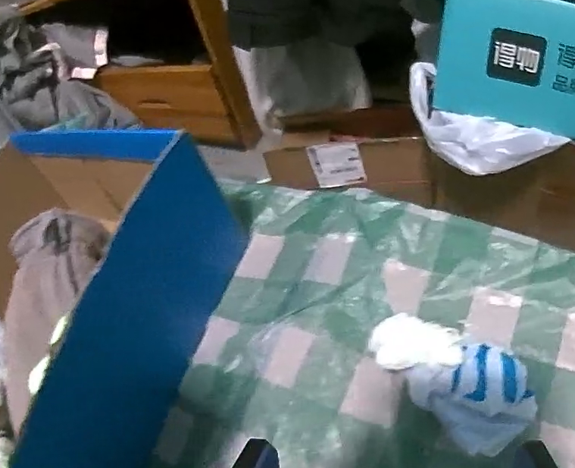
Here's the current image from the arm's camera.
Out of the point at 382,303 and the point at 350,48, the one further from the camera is the point at 350,48.
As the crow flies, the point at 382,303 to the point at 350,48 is 628 mm.
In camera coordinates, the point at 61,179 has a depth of 385 mm.
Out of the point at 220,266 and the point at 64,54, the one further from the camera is the point at 64,54.
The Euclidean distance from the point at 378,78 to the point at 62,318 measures 691 mm.
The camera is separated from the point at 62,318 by 303 mm.
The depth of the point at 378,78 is 816 mm.
